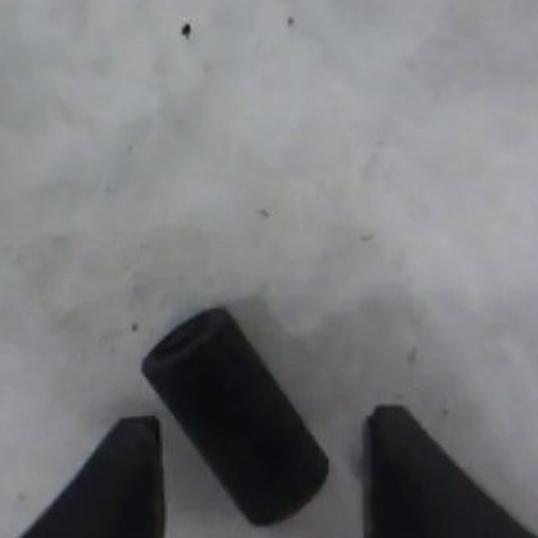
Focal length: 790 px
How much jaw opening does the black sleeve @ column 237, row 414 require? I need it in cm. around 1.7 cm
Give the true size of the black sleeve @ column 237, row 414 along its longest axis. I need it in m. around 0.038 m
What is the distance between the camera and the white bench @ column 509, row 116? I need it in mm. around 135 mm
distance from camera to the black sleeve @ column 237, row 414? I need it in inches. around 5.2 in
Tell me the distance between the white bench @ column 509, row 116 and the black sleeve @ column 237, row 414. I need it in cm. around 6.8 cm
